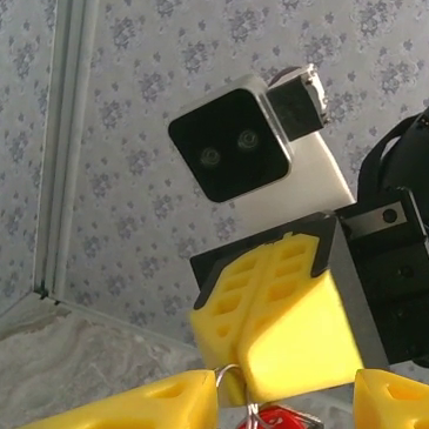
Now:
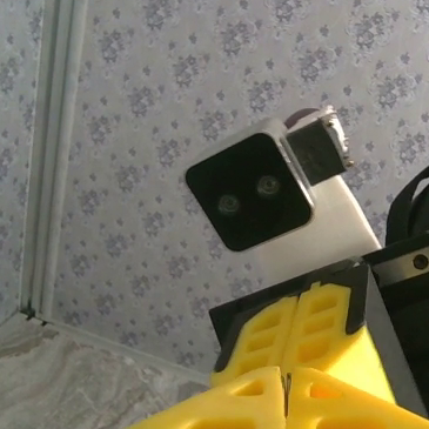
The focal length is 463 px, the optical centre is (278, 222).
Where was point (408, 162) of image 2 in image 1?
hidden
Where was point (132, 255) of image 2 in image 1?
[142, 237]
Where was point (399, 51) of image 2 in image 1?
[402, 37]
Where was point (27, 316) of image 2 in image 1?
[41, 296]
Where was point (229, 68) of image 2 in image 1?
[237, 55]
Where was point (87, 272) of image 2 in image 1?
[98, 253]
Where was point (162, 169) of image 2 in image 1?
[172, 153]
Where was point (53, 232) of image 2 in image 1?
[66, 214]
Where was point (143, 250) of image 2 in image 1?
[153, 232]
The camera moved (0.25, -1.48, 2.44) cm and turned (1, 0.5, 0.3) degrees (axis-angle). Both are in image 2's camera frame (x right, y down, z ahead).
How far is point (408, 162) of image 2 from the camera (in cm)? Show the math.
In image 1: hidden, so can't triangulate
Estimated depth: about 67.8 cm
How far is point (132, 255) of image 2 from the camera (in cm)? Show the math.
In image 1: (142, 237)
Lens distortion: small
Corrected for the turn = (142, 237) rotated by (-1, -0.5, -0.3) degrees = (138, 246)
Shift in y = 246 - 255 = -9 px, too small to triangulate
Estimated depth: about 81.0 cm
